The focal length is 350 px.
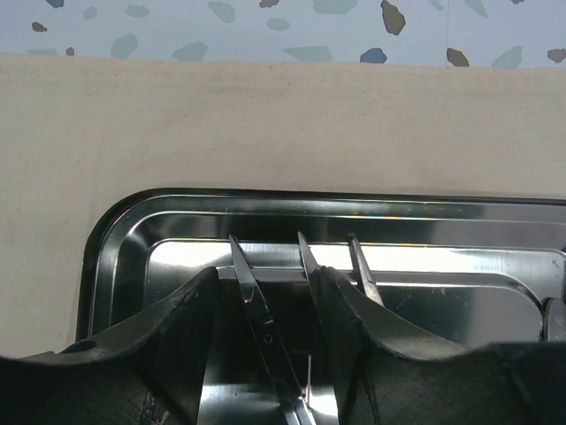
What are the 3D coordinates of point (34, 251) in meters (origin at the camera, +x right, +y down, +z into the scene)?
(-0.116, 0.017, 0.156)

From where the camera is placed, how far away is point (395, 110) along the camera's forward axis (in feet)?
0.541

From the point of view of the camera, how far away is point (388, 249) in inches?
6.16

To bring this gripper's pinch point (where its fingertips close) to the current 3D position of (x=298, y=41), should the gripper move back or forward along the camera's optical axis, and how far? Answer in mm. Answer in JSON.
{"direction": "forward", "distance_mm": 23}

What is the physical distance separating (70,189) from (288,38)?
5.04 inches

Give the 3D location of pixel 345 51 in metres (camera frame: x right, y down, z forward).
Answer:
(0.028, -0.082, 0.172)

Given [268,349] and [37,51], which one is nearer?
[268,349]

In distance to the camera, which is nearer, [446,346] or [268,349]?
[446,346]

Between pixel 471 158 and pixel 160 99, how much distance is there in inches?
5.95

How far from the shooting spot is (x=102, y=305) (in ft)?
0.491

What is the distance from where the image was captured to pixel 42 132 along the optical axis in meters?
0.162

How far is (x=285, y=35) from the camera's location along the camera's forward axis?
172 mm

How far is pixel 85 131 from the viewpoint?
6.40 inches

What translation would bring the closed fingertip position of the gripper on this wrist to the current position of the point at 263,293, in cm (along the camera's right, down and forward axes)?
(-0.3, 1.0, 0.4)

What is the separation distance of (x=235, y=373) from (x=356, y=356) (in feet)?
0.300

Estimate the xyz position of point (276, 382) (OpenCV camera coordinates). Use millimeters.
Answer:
(-5, 72, 148)

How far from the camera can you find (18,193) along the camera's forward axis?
0.159 meters

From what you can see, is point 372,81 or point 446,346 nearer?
point 446,346

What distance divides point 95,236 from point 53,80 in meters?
0.081

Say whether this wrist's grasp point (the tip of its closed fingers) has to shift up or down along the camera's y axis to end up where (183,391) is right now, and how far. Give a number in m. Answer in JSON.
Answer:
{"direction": "down", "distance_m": 0.023}

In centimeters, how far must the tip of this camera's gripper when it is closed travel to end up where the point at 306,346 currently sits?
3.7

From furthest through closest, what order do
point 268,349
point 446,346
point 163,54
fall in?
point 163,54, point 268,349, point 446,346

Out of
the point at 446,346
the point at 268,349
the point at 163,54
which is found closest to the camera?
the point at 446,346

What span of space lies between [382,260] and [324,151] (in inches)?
2.24

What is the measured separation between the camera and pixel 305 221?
6.13 inches

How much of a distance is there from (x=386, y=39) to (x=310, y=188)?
0.087 m

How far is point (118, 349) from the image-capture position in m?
0.068
